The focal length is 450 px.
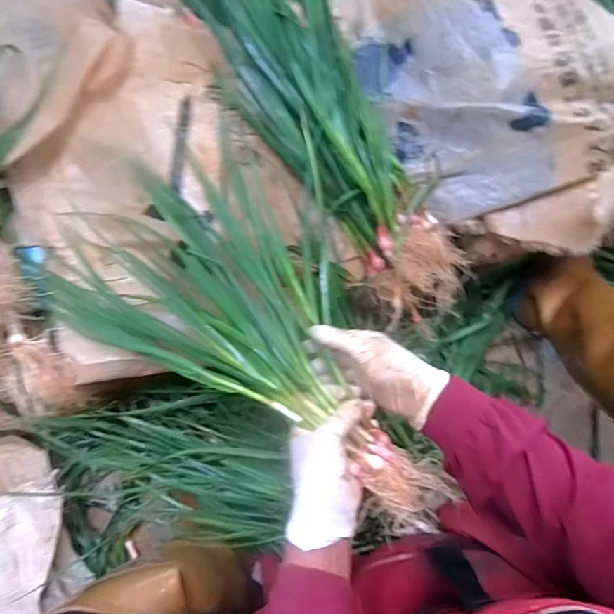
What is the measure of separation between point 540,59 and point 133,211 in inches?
21.43

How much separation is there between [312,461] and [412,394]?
0.109m

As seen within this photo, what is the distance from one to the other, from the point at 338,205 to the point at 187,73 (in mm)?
276

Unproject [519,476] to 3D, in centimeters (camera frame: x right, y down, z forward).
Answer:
(17.0, 13.5, 37.6)

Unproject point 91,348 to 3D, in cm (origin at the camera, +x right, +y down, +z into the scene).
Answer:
(-26.9, 5.0, 55.1)

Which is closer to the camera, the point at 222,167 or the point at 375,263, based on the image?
the point at 222,167

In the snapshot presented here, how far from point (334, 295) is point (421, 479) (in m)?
0.275

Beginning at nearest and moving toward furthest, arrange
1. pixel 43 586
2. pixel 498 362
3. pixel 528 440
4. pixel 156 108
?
pixel 528 440 < pixel 156 108 < pixel 43 586 < pixel 498 362

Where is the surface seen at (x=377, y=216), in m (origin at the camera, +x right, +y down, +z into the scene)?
(0.096, -0.127, 0.622)

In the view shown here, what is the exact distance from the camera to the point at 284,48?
612 millimetres

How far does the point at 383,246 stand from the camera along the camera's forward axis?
630 millimetres

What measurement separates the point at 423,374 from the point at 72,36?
2.085ft

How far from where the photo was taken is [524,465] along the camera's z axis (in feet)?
1.236

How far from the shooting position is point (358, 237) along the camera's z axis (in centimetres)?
64.3

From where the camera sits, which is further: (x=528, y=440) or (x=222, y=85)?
(x=222, y=85)

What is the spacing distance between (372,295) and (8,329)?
1.576 feet

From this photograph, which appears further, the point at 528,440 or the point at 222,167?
the point at 222,167

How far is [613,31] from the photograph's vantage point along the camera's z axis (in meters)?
0.538

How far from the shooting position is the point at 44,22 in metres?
0.638

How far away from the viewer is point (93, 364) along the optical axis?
549 mm

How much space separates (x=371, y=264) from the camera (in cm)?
65.7

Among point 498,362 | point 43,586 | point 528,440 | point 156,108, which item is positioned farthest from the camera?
point 498,362

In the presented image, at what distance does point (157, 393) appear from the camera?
671 mm
